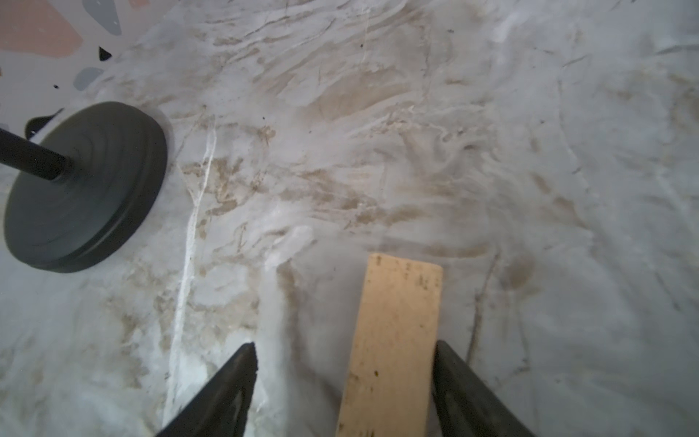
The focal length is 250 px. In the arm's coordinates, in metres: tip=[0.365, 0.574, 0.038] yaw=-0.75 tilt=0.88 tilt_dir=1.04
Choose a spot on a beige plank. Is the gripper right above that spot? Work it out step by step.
Beige plank: at (384, 407)
Where the gripper would land: (352, 353)
Error right in the image: about 0.015 m
Error up in the image: about -0.013 m
Image right, in the arm's axes = (cos(yaw), sin(yaw)) = (cos(-0.75), sin(-0.75)) = (0.732, -0.682)
Image up, in the arm's axes = (-sin(yaw), cos(yaw)) = (0.682, 0.732)
Move = error right * image right + error up * image up = 0.015 * (0.732, -0.682) + (-0.013) * (0.682, 0.732) = (0.002, -0.020) m
Goal = tip + move = (0.365, 0.574) + (0.002, -0.020) = (0.367, 0.554) m
Length of the move = sqrt(0.002^2 + (-0.020)^2) = 0.02010 m
Lined up (within 0.02 m)? 0.02010 >= 0.02, so no
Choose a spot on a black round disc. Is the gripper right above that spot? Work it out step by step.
Black round disc: at (71, 217)
Where the gripper would land: (352, 353)
Error right in the image: about -0.168 m
Error up in the image: about 0.064 m
Image right, in the arm's axes = (cos(yaw), sin(yaw)) = (cos(-0.75), sin(-0.75)) = (0.732, -0.682)
Image up, in the arm's axes = (-sin(yaw), cos(yaw)) = (0.682, 0.732)
Move = error right * image right + error up * image up = -0.168 * (0.732, -0.682) + 0.064 * (0.682, 0.732) = (-0.079, 0.161) m
Goal = tip + move = (0.365, 0.574) + (-0.079, 0.161) = (0.286, 0.735) m
Length of the move = sqrt((-0.079)^2 + 0.161^2) = 0.179 m
Lined up (within 0.02 m)? 0.179 >= 0.02, so no
